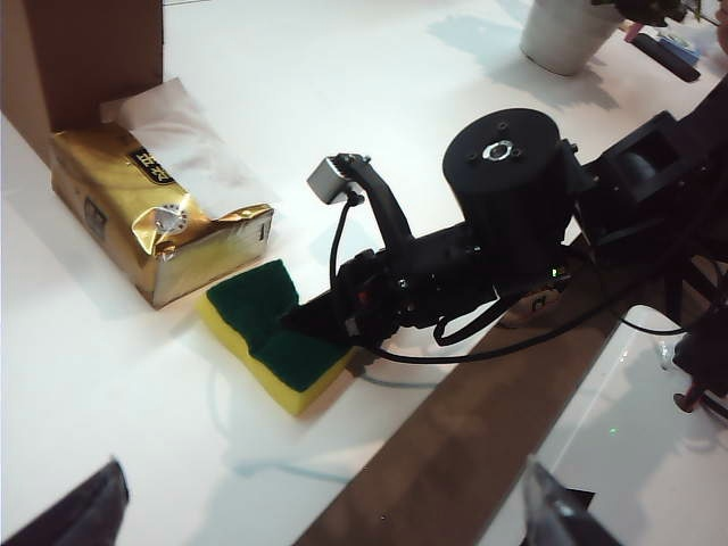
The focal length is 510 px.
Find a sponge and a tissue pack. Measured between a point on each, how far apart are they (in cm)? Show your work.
Sponge: at (294, 364), depth ≈ 34.7 cm
Tissue pack: at (152, 228), depth ≈ 34.3 cm
Offset in the image plane ≈ 13.0 cm
Depth offset = 34.7 - 34.3 = 0.4 cm
Straight-line distance = √(offset in the image plane² + depth offset²) = √(13.0² + 0.4²) = 13.0 cm
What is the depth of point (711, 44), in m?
1.34
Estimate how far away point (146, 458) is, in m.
0.31
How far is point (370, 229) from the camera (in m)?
0.49
